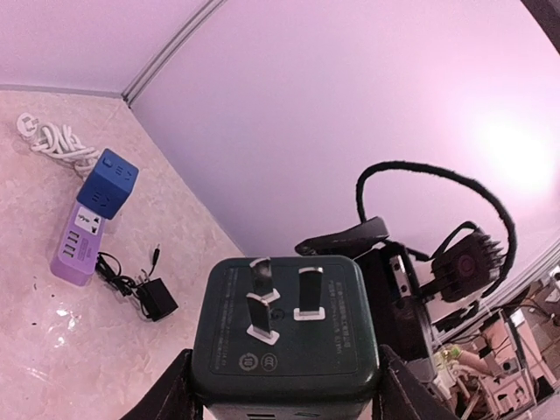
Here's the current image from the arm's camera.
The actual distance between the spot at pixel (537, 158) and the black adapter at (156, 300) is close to 84.0 centimetres.
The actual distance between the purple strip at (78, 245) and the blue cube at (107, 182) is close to 8.5 centimetres.
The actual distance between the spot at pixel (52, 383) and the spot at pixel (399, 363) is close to 30.9 centimetres.
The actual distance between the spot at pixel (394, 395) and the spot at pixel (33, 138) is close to 51.3 centimetres.
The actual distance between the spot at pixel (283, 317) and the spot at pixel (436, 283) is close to 16.5 centimetres.
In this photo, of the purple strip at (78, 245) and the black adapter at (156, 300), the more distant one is the black adapter.
